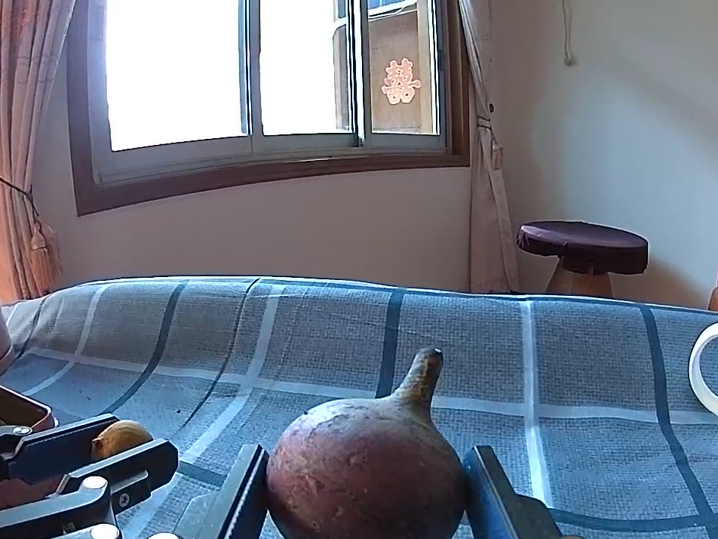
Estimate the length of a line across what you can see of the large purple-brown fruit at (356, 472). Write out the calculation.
Physical span ~ 4.4 cm
Opposite edges: (268, 489), (455, 453)
Span in the image = sqrt((455 - 268)**2 + (489 - 453)**2) = 190 px
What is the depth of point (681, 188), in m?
1.752
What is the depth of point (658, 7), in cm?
146.2
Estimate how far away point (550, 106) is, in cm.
207.2
